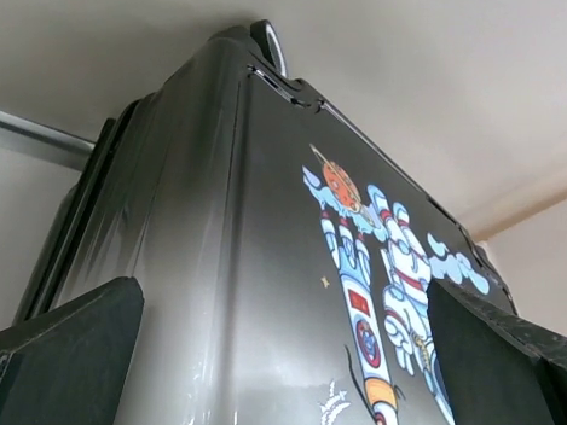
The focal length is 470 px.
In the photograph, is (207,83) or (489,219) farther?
(489,219)

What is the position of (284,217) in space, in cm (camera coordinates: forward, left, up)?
(22.5, -0.1, -0.2)

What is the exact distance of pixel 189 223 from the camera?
0.179 metres

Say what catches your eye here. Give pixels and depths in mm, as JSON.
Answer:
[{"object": "printed shell", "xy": [277, 341], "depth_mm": 175}]

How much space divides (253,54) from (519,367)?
0.851 ft

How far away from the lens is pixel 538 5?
41.7 cm

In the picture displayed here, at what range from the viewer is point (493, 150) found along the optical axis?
63.4cm

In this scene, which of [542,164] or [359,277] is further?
[542,164]

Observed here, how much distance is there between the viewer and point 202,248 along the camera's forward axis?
17.2cm

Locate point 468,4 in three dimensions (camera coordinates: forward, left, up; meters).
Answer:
(0.400, -0.159, 0.179)

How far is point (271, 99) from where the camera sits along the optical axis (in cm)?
28.6

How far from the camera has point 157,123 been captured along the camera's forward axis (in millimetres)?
265

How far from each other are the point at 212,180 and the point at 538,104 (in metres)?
0.507

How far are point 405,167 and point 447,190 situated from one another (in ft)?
0.414

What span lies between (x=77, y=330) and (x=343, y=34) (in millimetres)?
359

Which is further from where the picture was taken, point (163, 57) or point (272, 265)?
point (163, 57)

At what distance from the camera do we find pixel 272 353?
16.9 cm

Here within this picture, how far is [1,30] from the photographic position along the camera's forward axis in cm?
33.6
